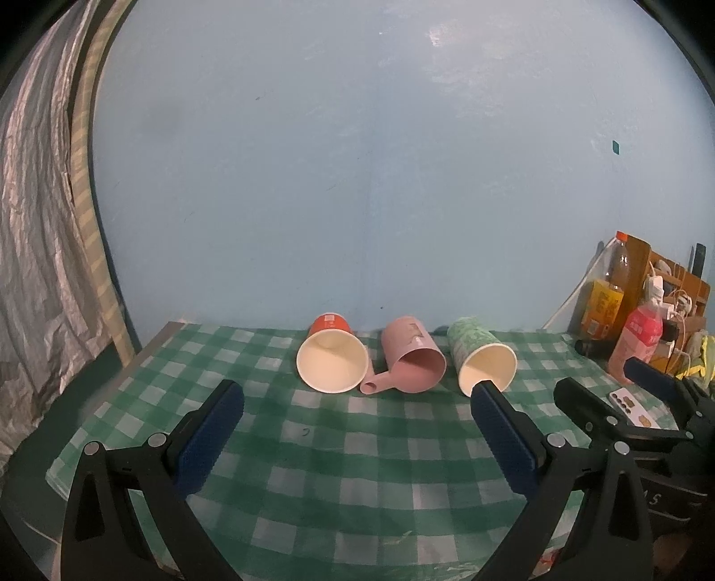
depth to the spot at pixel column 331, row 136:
35.4 cm
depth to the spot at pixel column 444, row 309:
48.2 cm
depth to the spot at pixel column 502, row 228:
42.2 cm
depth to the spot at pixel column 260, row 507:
18.5 cm
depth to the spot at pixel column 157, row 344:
37.8 cm
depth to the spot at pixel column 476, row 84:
31.2 cm
